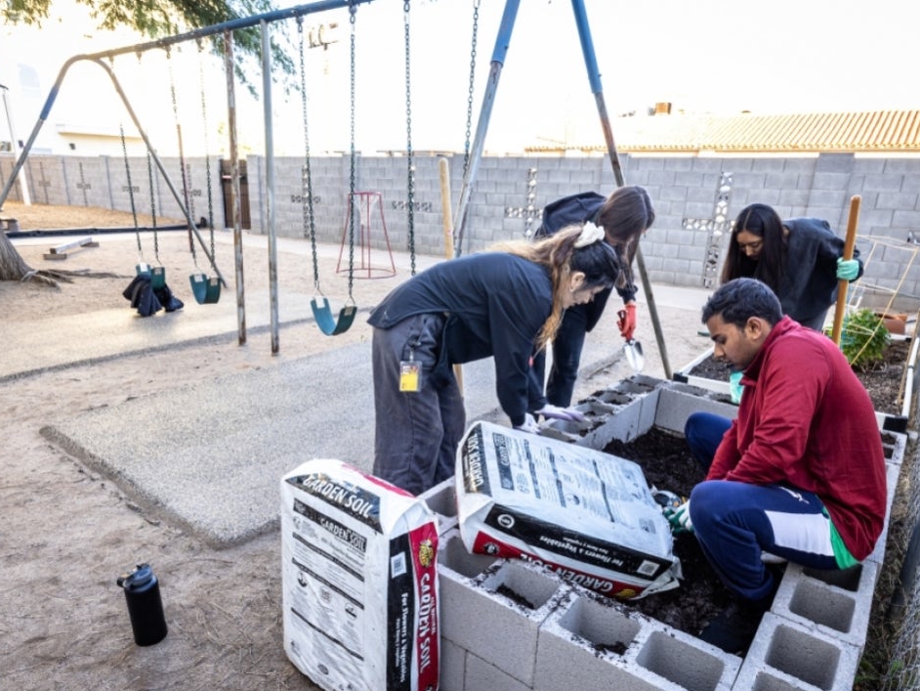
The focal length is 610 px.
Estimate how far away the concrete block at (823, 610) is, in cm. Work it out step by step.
Endpoints: (771, 604), (872, 604)
True size ≈ 28.0 cm
Size in pixels = 872 − 771 = 101 px
Depth = focal length × true size / size in pixels = 610 × 28.0 / 101 = 169.1 cm
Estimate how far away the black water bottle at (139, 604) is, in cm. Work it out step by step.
Endpoints: (135, 566), (159, 643)
True size ≈ 25.4 cm
Size in pixels = √((159 − 135)² + (643 − 566)²) = 81 px
Depth = focal length × true size / size in pixels = 610 × 25.4 / 81 = 191.3 cm
